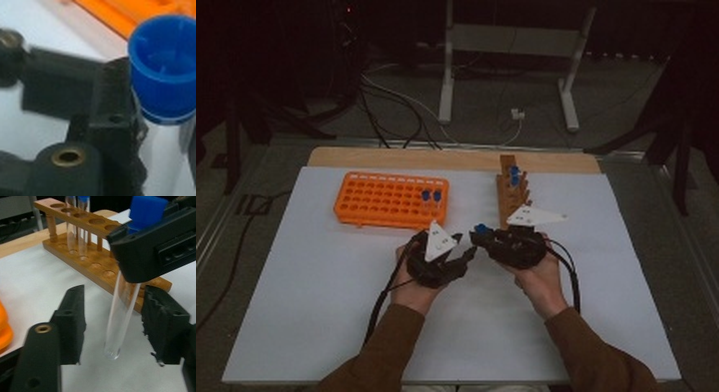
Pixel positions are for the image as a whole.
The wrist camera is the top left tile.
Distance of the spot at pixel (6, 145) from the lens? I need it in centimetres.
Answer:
27 centimetres
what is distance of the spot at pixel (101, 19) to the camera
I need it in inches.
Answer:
13 inches
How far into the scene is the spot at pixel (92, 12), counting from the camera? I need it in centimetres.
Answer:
33 centimetres
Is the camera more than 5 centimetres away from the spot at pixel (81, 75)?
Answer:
Yep
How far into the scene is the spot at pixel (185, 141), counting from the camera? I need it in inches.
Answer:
4 inches
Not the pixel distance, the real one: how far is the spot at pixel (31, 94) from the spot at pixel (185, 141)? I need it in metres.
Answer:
0.06 metres
